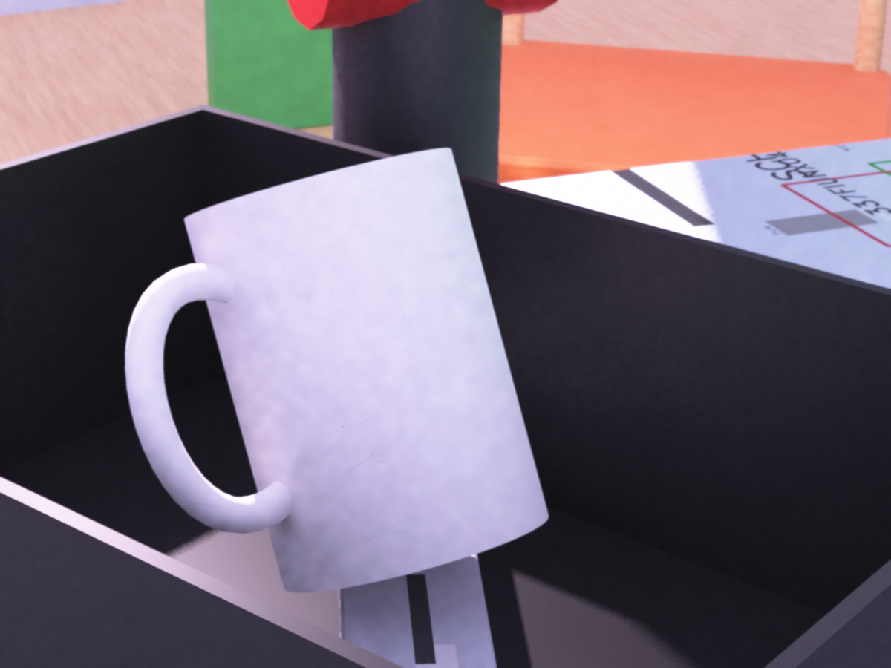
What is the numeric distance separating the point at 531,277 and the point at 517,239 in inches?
0.57

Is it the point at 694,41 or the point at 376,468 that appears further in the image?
the point at 694,41

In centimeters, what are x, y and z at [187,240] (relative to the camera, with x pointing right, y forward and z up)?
(-10.4, 74.8, 3.8)

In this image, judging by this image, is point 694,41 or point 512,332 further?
point 694,41

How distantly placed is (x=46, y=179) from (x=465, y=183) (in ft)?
0.510

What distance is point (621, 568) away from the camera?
25.27 inches

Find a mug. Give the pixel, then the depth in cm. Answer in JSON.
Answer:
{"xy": [348, 375], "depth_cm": 49.9}

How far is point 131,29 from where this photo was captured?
3896mm

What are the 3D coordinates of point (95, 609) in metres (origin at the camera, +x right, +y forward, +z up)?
(-0.081, 0.431, -0.064)

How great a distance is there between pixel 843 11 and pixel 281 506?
3.824 meters

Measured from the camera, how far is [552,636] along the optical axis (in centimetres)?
60.2

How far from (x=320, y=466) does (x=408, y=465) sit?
24mm

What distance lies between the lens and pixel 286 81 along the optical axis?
126.75 inches

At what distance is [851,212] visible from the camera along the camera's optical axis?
997mm

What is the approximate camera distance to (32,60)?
12.000 feet

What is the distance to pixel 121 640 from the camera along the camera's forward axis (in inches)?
16.87

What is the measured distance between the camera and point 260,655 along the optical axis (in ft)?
1.302

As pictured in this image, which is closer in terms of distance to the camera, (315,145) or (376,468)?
(376,468)
